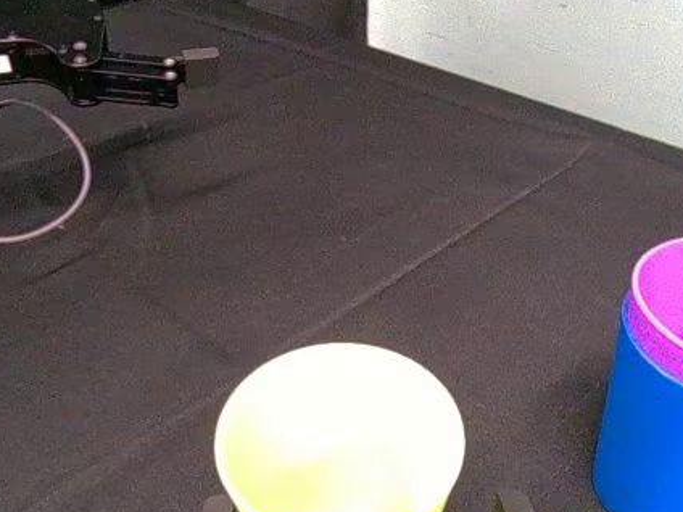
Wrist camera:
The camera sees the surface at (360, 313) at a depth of 12.7 inches.
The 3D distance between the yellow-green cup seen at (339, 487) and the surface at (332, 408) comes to 1.3 inches.
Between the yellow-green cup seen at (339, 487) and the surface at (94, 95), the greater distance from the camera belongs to the surface at (94, 95).
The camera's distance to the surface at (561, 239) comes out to 14.5 inches.
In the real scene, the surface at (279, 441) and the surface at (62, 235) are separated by 10.3 inches, point to point.
